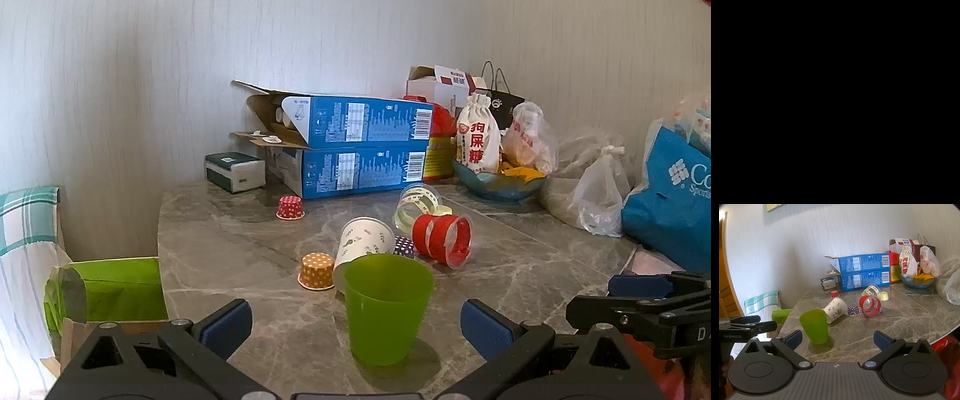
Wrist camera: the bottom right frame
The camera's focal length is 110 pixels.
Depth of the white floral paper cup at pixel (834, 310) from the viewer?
0.387 m.

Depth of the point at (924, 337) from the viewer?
0.235 m.

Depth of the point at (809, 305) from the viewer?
0.588 m.

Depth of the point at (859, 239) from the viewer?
0.793 m.

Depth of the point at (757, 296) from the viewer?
0.929 m.

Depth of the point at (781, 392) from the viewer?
0.032 m.

